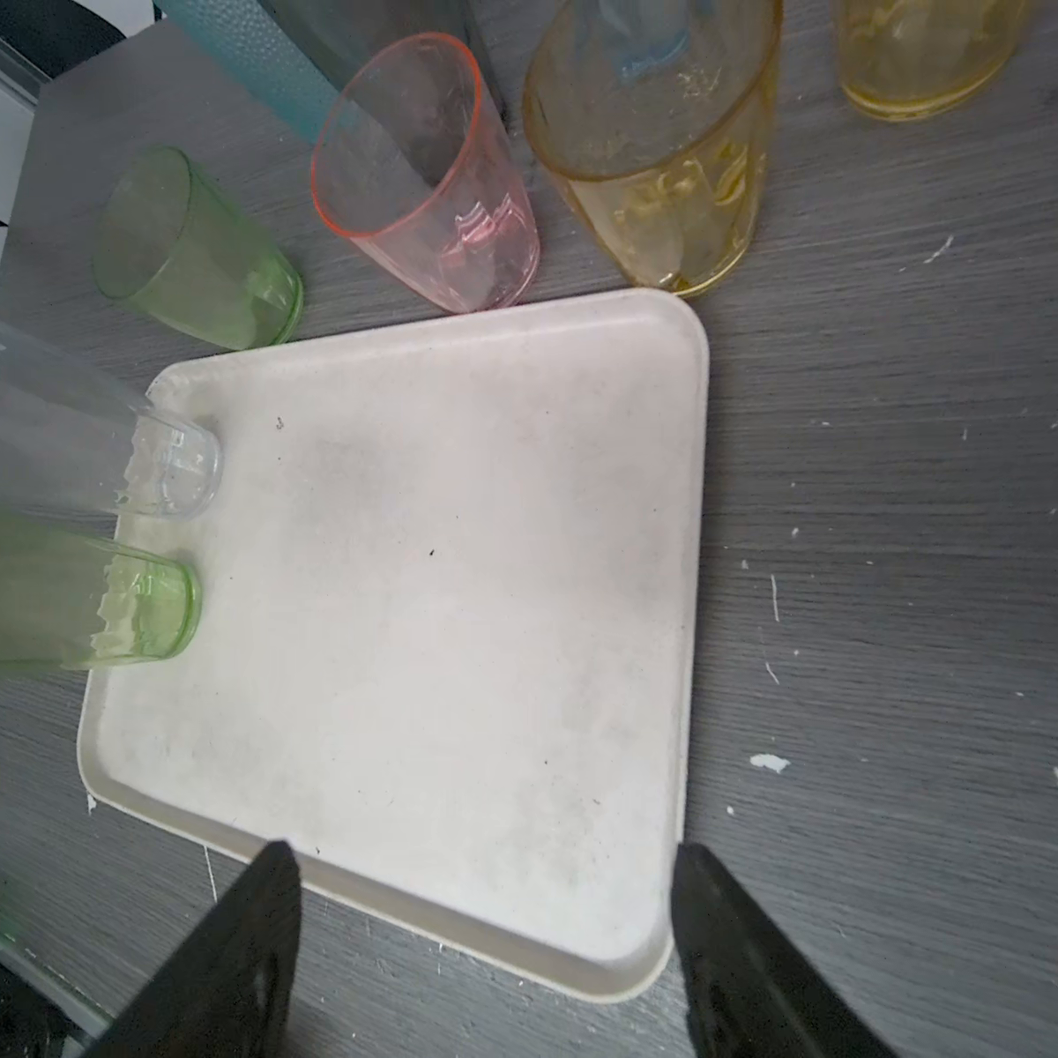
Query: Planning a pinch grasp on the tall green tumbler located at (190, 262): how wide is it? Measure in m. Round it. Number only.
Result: 0.07
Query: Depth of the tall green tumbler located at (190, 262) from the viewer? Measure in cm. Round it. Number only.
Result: 31
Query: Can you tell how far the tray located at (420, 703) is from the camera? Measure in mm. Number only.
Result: 289
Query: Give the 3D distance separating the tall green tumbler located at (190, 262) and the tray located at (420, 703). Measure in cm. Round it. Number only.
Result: 24
